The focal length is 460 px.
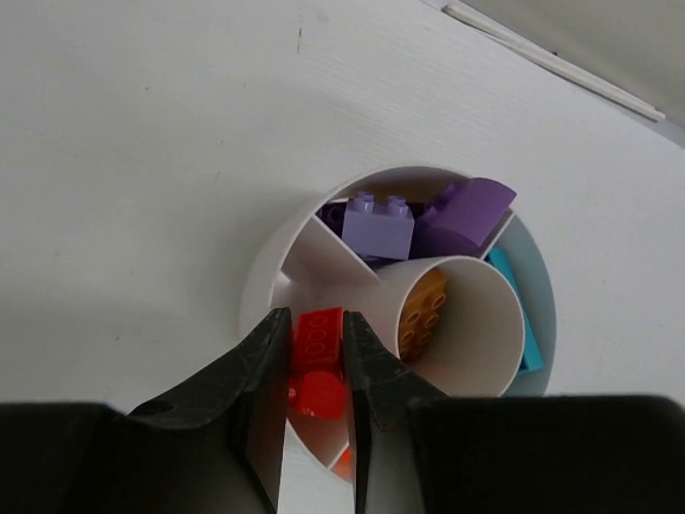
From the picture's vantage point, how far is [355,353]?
0.342ft

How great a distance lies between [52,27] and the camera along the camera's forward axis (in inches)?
9.52

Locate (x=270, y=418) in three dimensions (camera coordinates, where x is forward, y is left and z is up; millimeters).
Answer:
(68, 11, -24)

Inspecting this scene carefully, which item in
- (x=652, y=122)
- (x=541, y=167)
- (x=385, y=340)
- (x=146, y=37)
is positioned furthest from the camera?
(x=652, y=122)

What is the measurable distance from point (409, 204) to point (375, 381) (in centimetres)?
16.2

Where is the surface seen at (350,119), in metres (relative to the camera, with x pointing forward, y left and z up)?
(0.303, -0.005, 0.089)

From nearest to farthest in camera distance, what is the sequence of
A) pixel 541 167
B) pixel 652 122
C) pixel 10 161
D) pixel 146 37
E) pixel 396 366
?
1. pixel 396 366
2. pixel 10 161
3. pixel 146 37
4. pixel 541 167
5. pixel 652 122

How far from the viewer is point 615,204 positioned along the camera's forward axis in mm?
389

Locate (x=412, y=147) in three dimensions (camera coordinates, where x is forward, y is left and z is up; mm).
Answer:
(319, -47, 74)

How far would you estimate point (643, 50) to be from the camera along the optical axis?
376 mm

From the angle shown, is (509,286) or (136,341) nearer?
(509,286)

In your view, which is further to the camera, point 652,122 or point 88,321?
point 652,122

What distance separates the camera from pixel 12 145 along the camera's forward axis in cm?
23.2

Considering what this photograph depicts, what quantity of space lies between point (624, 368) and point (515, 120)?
22.3 centimetres

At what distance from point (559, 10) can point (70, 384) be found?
41.4 centimetres

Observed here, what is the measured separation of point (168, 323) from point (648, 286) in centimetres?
38.8

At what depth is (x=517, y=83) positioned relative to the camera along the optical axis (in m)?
0.357

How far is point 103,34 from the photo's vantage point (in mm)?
251

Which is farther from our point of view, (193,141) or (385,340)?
(193,141)

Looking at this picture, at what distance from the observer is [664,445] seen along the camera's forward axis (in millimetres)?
32

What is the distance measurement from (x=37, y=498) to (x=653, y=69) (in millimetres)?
492

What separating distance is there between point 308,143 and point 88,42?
0.132m

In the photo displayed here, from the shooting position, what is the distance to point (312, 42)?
296mm
